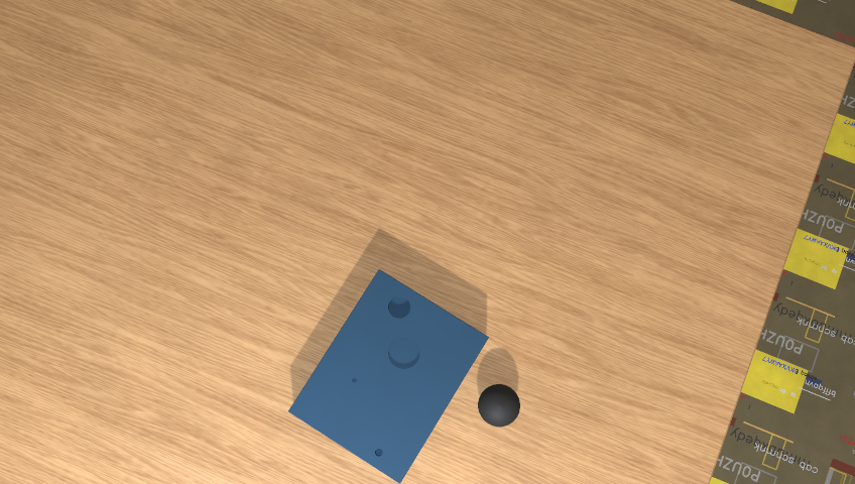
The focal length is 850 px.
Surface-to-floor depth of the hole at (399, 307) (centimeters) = 1.3 centimeters
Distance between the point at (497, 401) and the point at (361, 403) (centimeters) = 13.5 centimeters
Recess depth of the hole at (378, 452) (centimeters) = 1.0 centimeters
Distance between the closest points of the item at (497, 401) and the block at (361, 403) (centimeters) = 2.3 centimeters
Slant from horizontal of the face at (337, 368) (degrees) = 0°
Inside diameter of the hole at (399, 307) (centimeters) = 2.3 centimeters
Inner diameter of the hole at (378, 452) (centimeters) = 0.7 centimeters
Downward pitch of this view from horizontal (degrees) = 80°
